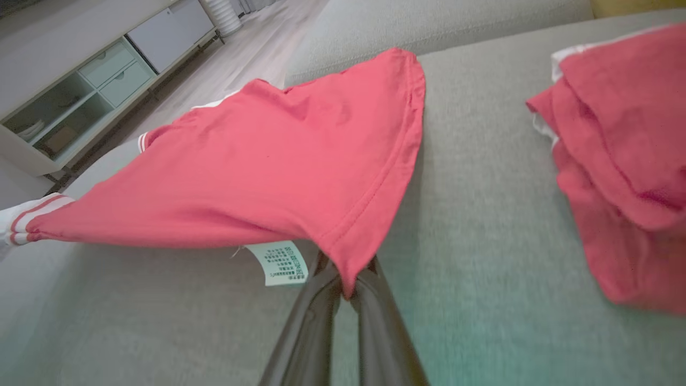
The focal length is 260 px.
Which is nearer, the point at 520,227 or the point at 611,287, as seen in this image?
the point at 611,287

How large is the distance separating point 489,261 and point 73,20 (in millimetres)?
2923

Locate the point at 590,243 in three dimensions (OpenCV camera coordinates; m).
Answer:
(0.116, 0.014, 0.120)

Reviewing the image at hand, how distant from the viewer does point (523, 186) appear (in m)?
0.154

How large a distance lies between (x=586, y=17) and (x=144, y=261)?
64.2 centimetres

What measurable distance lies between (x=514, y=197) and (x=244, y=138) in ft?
0.783

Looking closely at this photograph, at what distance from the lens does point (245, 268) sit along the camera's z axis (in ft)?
0.617

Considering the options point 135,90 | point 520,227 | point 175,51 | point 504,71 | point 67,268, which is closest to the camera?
point 520,227

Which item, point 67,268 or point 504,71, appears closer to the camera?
point 504,71

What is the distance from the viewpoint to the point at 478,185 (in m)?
0.164

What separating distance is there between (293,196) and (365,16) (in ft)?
1.633

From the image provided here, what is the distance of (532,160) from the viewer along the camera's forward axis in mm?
163

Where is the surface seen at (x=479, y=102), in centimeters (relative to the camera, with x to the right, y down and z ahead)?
(11.0, -9.0, 21.1)

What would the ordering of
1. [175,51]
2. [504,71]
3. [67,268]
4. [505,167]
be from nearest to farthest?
1. [505,167]
2. [504,71]
3. [67,268]
4. [175,51]

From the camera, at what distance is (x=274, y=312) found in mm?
162

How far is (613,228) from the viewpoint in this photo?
0.364 feet

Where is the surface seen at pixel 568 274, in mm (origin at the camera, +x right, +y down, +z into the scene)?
(107, 29, 122)

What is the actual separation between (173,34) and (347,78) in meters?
2.660

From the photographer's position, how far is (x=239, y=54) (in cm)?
212.6

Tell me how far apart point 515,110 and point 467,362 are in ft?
0.582

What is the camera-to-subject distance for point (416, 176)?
0.604ft

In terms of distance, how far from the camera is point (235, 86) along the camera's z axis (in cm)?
167.2

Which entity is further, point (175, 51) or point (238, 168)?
point (175, 51)
